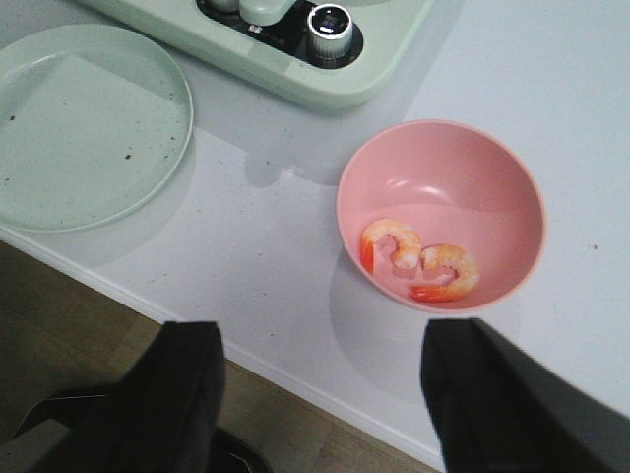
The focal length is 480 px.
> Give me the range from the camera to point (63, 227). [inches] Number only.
14.0
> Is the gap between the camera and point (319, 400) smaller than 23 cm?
No.
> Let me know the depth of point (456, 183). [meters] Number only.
0.361
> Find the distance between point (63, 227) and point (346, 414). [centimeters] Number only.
24.0
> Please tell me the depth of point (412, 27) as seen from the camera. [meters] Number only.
0.367
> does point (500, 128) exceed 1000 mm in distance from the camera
No.
